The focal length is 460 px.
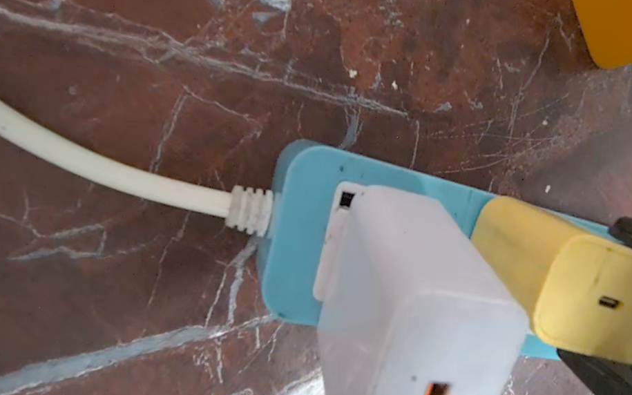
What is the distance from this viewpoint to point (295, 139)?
16.3cm

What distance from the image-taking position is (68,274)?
15.6cm

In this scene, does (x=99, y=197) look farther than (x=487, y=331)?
Yes

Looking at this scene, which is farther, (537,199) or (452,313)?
(537,199)

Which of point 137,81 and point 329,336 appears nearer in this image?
point 329,336

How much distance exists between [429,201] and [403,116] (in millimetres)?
58

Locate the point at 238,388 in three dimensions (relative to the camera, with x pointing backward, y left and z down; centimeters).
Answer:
(-16.6, 2.5, 6.2)

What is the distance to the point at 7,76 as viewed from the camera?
151 mm

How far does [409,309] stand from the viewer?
0.256 feet

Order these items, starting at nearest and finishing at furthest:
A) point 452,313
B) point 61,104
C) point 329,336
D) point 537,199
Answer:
point 452,313
point 329,336
point 61,104
point 537,199

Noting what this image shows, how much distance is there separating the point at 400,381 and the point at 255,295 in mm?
89

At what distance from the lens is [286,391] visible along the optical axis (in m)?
0.169

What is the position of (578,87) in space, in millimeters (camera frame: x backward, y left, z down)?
(-178, -110, -43)

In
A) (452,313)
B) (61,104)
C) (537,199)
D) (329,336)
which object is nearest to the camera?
(452,313)

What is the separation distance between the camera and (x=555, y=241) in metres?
0.102

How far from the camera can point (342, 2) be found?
6.37 inches

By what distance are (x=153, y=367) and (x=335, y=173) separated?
8.6 cm

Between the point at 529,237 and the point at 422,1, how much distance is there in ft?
0.309

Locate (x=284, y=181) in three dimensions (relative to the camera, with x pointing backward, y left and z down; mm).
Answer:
(-135, 7, -4)

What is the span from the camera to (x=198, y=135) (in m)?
0.158

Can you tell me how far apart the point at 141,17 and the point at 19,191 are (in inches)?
2.30

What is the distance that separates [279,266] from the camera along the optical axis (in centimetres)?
13.5

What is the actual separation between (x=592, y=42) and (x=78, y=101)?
7.22 inches
